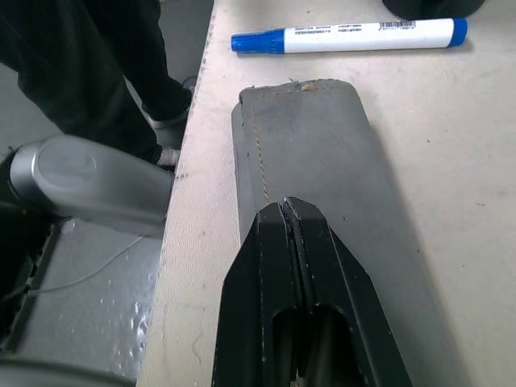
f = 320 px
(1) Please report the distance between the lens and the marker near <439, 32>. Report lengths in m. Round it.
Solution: roughly 0.17 m
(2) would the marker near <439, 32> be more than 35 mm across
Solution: no
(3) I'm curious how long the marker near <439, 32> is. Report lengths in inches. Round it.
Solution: roughly 5 in
